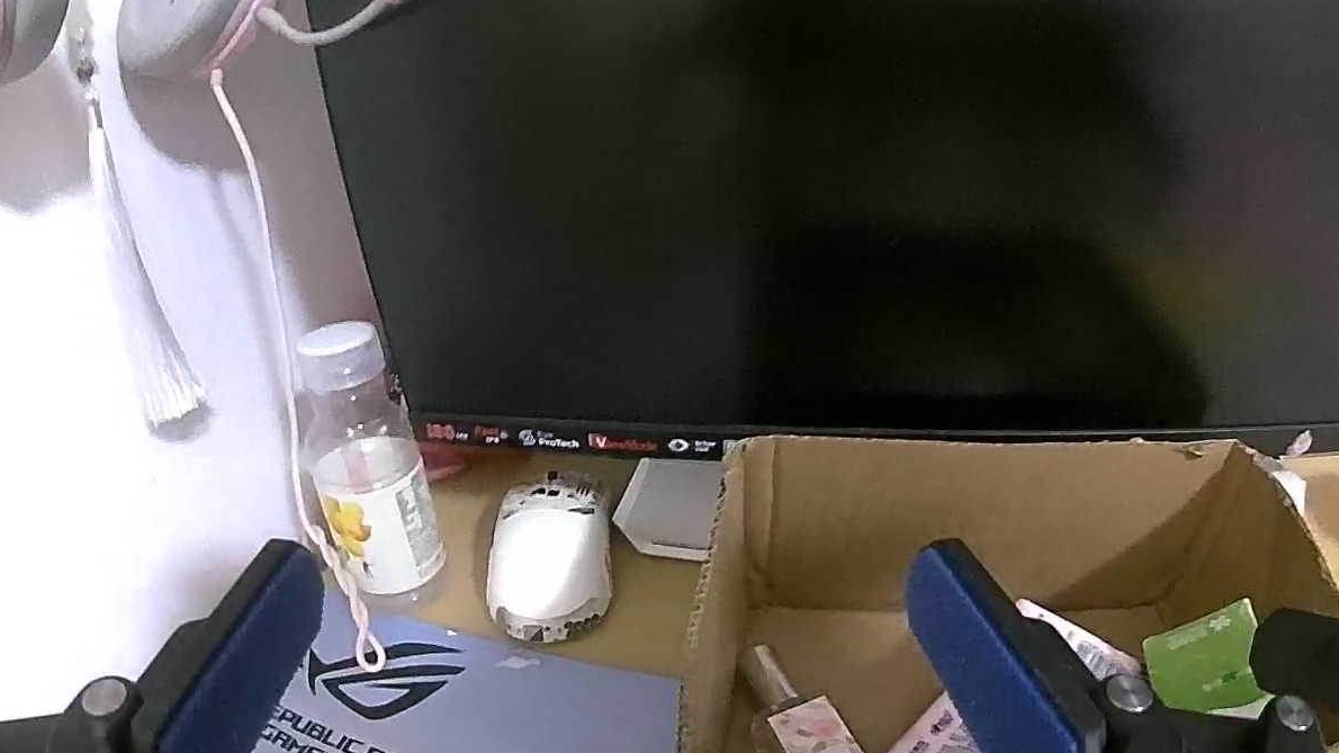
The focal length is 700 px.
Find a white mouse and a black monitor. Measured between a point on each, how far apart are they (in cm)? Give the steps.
White mouse: pixel (547, 561), depth: about 31.9 cm
Black monitor: pixel (935, 21), depth: about 18.0 cm
Gap across the image: about 24.0 cm
Depth gap = 31.9 - 18.0 = 13.9 cm
Straight-line distance = sqrt(gap across the image^2 + depth gap^2) = sqrt(24.0^2 + 13.9^2) = 27.7 cm
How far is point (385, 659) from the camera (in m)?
0.299
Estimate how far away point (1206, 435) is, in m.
0.224
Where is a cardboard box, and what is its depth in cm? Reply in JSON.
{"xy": [1129, 540], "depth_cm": 23.9}
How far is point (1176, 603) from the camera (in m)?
0.238
